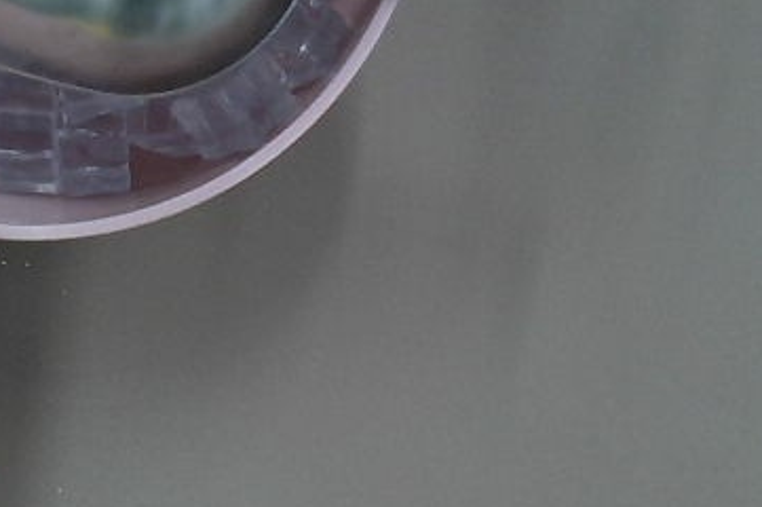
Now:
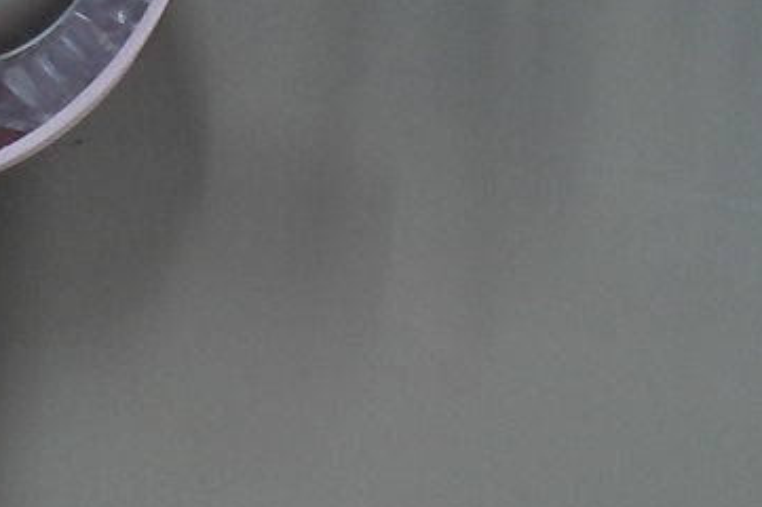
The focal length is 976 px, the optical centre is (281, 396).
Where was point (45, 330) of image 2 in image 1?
[166, 359]
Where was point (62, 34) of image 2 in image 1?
[244, 69]
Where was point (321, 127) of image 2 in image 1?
[475, 169]
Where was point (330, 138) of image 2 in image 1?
[482, 181]
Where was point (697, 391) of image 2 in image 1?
out of view
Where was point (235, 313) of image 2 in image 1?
[365, 358]
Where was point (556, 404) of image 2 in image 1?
[688, 479]
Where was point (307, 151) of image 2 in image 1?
[457, 193]
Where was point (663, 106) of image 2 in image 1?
out of view
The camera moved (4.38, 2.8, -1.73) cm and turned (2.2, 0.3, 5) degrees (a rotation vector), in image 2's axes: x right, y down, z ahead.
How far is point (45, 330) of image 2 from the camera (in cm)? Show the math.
Same point in image 1: (166, 359)
Lens distortion: small
Without the rotation = (166, 359) rotated by (-2.2, -0.3, -5) degrees = (160, 407)
Shift in x = 160 − 45 = 115 px
Pixels from centre = 160 − 281 = -121 px
Depth = (focal length × move right − pixels from centre × move ahead) ÷ shift = (976 × 4.38 − (-121) × (-1.73)) ÷ 115 = (4274.88 − 209.33) ÷ 115 = 4065.55 ÷ 115 = 35.4 cm
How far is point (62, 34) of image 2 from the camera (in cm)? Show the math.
Same point in image 1: (244, 69)
Lens distortion: small
Without the rotation = (244, 69) rotated by (-2.2, -0.3, -5) degrees = (213, 115)
Shift in x = 213 − 62 = 151 px
Pixels from centre = 213 − 281 = -68 px
Depth = (focal length × move right − pixels from centre × move ahead) ÷ shift = (976 × 4.38 − (-68) × (-1.73)) ÷ 151 = (4274.88 − 117.64) ÷ 151 = 4157.24 ÷ 151 = 27.5 cm
